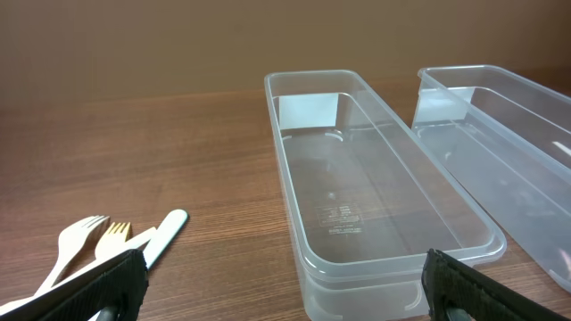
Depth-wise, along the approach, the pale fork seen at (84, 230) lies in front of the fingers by sixteen centimetres.
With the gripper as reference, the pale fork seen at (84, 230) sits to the left.
